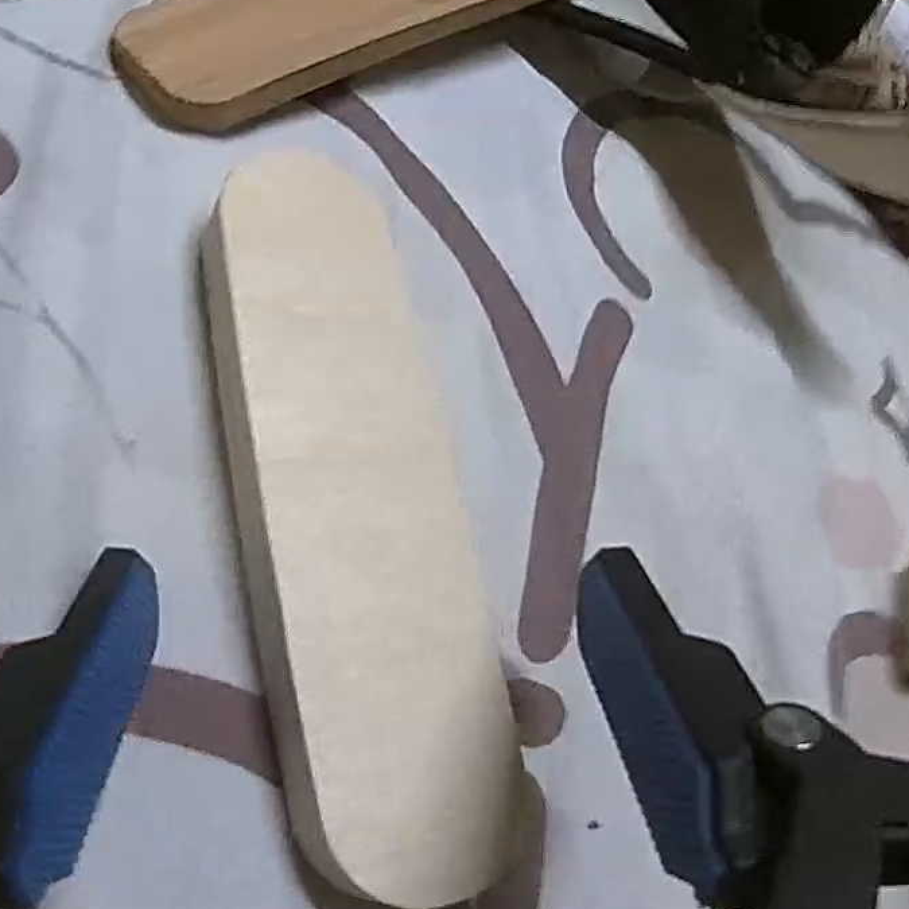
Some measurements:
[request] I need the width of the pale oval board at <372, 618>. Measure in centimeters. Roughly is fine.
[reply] Around 4 centimeters, I'd say.
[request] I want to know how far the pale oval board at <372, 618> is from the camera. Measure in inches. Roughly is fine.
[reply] Close to 5 inches.
